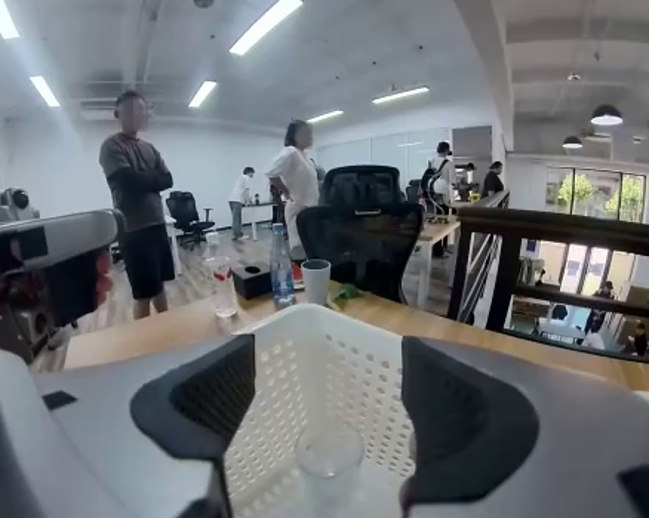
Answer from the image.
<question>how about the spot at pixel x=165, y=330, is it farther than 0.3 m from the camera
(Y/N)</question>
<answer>Y</answer>
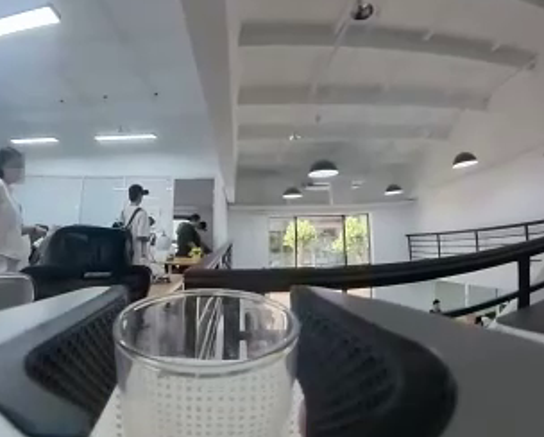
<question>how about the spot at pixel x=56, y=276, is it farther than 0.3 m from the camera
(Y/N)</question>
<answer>Y</answer>
